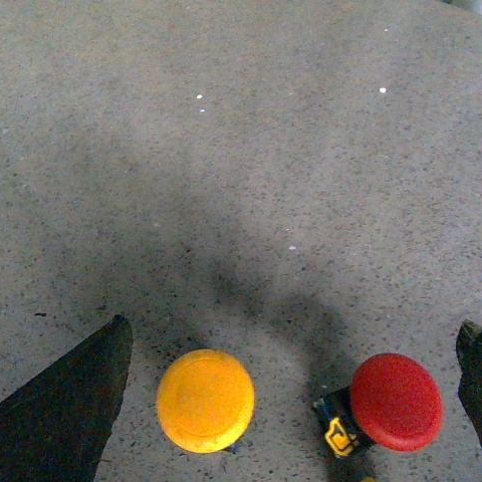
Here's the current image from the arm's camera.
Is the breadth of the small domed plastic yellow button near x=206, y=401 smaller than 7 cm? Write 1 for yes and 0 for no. 1
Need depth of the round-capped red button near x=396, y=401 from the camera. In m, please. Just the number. 0.157
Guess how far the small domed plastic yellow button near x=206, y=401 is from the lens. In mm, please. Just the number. 147
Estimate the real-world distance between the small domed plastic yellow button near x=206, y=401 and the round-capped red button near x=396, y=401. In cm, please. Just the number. 7.4
